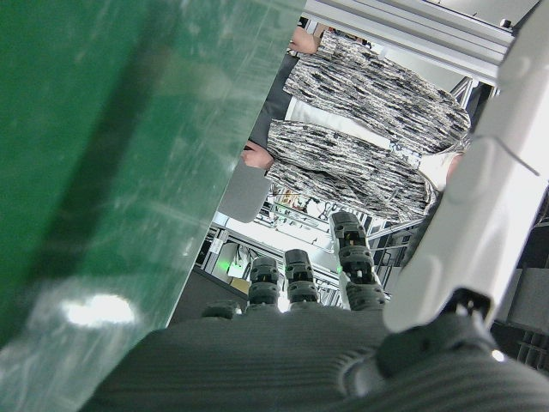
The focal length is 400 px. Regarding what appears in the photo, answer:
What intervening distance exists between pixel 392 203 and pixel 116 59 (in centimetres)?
137.1

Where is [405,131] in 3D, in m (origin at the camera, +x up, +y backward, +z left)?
(0.256, -1.318, -0.429)

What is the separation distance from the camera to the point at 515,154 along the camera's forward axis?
2.96 inches

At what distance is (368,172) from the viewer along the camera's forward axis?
1.34 metres

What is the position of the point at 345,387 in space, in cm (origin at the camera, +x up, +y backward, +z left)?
(-3.6, -8.0, -1.4)

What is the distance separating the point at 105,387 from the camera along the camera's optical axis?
9.0 centimetres

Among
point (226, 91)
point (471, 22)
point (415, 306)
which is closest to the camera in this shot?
point (415, 306)

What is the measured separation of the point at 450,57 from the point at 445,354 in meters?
0.55

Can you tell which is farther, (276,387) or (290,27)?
(290,27)

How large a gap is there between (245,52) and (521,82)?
0.456 feet

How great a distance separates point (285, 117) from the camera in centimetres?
130.8

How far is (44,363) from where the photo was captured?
11.8 centimetres

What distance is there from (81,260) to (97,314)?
40mm

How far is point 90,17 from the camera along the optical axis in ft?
0.25

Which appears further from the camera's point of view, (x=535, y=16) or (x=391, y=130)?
(x=391, y=130)

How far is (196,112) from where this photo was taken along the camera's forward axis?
0.16 m

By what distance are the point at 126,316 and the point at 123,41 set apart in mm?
130

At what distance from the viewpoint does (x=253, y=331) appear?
10.1 cm

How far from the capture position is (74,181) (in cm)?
9.3

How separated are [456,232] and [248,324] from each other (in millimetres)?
57

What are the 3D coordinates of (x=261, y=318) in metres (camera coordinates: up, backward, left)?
(-0.030, -0.108, 0.004)

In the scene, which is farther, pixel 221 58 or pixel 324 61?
pixel 324 61

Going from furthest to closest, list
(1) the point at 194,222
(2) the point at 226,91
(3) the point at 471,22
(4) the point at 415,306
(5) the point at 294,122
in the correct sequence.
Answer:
(5) the point at 294,122 > (3) the point at 471,22 > (1) the point at 194,222 > (2) the point at 226,91 > (4) the point at 415,306
